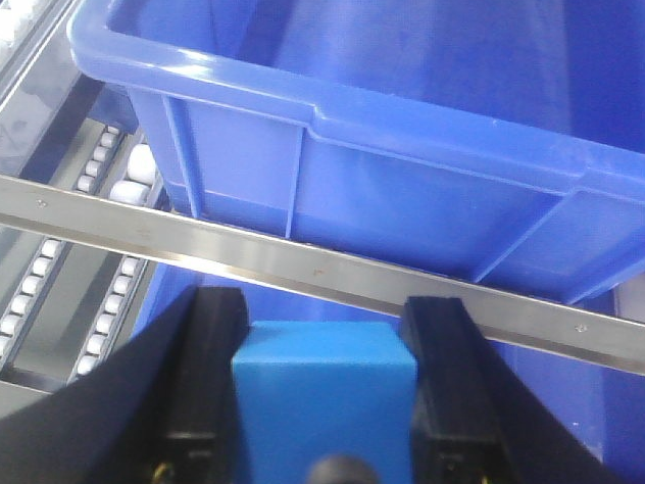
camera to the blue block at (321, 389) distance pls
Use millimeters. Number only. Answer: 95
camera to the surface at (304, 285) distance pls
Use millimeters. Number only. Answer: 402
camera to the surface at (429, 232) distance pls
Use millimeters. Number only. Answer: 310
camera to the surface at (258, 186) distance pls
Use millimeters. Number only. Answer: 307
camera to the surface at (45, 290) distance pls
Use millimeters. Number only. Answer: 894
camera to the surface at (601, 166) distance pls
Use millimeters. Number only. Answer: 220
